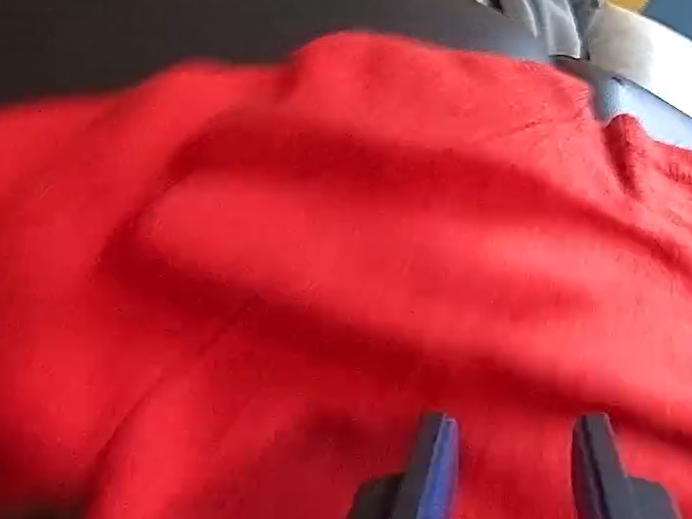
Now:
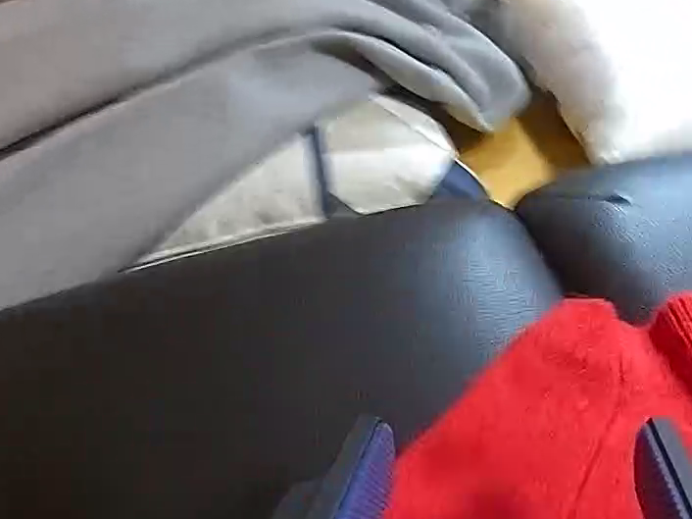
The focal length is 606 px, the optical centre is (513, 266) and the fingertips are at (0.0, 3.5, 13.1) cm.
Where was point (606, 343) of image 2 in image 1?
[576, 95]
